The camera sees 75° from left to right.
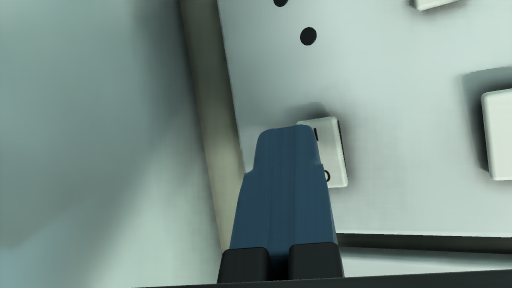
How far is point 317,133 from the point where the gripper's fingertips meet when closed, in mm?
32

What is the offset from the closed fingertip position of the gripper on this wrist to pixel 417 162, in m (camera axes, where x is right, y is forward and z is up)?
(0.055, 0.014, 0.000)

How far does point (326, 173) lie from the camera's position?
0.518 feet

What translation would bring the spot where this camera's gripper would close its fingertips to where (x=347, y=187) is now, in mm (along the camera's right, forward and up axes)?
(29, 31, -13)

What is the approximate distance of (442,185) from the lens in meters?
0.141

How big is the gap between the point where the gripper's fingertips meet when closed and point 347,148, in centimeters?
4.1

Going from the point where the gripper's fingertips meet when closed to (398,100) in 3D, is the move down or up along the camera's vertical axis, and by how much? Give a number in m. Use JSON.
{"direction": "up", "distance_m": 0.027}

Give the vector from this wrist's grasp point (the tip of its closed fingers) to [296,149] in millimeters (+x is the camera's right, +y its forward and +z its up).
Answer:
(-2, -24, 6)

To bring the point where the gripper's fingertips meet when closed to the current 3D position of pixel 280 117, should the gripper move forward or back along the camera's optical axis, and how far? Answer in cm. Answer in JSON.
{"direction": "forward", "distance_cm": 4.4}

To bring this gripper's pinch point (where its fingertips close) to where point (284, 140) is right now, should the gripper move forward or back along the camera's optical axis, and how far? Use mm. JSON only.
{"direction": "back", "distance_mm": 18}

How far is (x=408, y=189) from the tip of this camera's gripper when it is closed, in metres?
0.057

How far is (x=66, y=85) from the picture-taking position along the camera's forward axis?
0.143 metres

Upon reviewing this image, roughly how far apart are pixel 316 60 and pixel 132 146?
101mm

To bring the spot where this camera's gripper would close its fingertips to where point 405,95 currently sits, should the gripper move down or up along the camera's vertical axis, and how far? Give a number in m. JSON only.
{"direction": "up", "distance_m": 0.029}

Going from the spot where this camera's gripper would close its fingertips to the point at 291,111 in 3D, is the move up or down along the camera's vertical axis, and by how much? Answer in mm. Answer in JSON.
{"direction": "up", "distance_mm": 25}

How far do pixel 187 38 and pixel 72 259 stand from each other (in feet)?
0.461

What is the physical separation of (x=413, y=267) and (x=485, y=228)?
0.113 feet

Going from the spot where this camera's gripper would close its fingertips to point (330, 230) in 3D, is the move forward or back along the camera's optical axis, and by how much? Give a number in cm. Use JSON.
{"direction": "back", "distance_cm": 5.0}

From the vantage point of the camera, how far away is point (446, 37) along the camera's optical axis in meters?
0.134

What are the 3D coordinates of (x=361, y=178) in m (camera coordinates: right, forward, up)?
(0.050, 0.157, -0.016)
